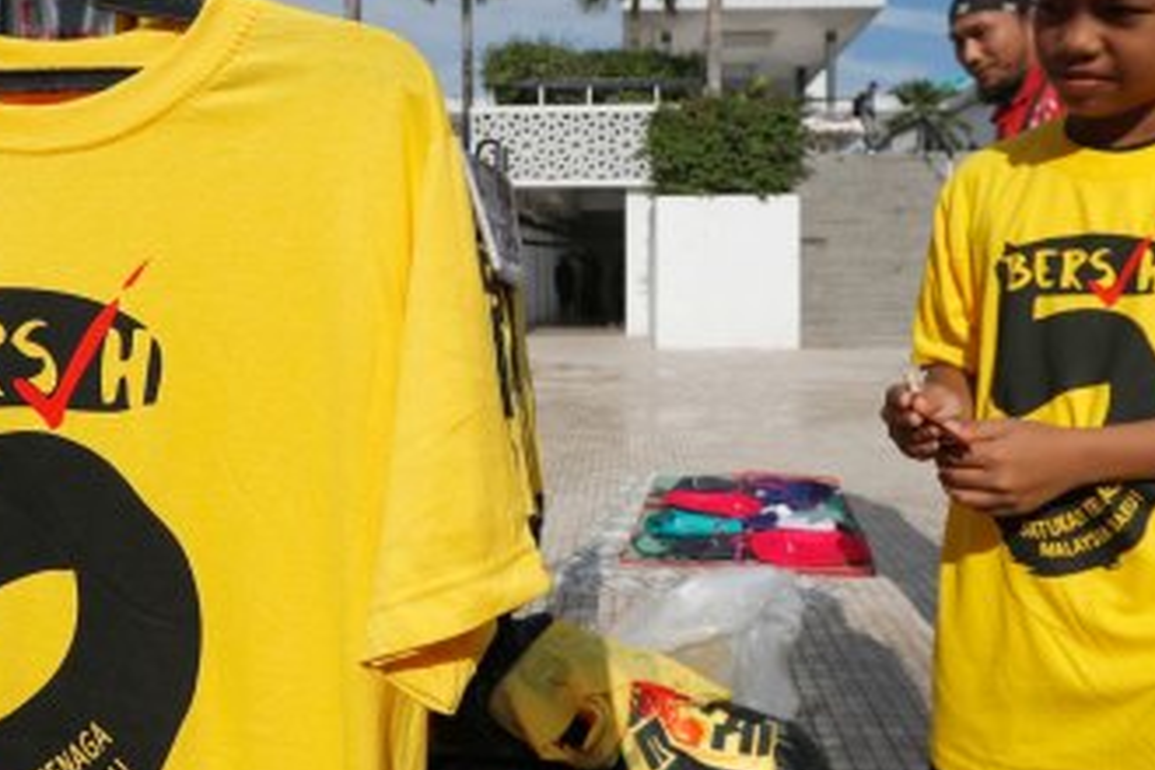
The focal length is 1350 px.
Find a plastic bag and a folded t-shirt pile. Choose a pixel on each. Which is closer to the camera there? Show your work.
Plastic bag: at (726, 631), depth ≈ 192.5 cm
Folded t-shirt pile: at (750, 523), depth ≈ 364.7 cm
Depths: 192.5 < 364.7
Answer: plastic bag
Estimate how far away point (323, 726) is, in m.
0.939
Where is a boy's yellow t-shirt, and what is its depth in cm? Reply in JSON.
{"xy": [1153, 575], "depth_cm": 102.7}
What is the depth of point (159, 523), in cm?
96.1
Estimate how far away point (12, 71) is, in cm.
96.9
